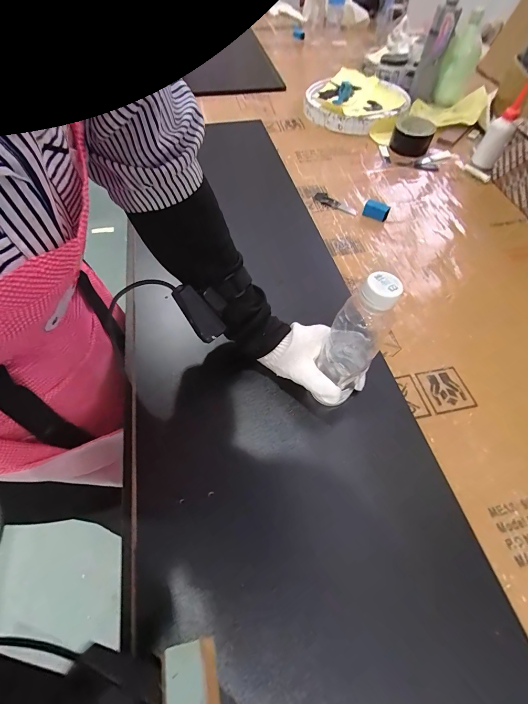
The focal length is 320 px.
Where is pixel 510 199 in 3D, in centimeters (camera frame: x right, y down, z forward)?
(47.6, -29.6, 61.3)

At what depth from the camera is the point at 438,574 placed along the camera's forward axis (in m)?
0.316

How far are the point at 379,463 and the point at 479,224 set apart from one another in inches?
24.09

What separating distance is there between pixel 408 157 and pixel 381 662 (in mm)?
883

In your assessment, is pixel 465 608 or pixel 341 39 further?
pixel 341 39

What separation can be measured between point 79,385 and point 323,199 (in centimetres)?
57.0

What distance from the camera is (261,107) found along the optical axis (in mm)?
871

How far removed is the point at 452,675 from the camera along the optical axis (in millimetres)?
281

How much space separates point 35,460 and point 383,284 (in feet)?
1.358

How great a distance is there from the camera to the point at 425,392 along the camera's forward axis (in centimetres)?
43.0

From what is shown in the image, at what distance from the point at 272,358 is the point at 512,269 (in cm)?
56.0

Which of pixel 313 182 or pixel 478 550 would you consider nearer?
pixel 478 550

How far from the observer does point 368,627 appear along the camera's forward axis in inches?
12.43

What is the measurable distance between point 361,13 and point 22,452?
5.444 feet

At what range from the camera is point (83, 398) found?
409 mm

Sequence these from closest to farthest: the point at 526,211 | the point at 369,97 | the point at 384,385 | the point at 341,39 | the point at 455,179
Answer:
the point at 384,385, the point at 526,211, the point at 455,179, the point at 369,97, the point at 341,39

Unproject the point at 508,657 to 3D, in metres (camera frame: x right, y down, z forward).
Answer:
(0.211, 0.263, 0.273)

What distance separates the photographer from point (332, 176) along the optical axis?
71.5 centimetres

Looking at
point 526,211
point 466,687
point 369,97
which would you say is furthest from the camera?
point 369,97

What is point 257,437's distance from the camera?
0.398 meters

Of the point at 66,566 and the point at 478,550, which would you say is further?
the point at 66,566

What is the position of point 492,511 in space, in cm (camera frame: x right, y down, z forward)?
(25.0, 17.4, 34.7)

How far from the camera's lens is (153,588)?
0.303 meters
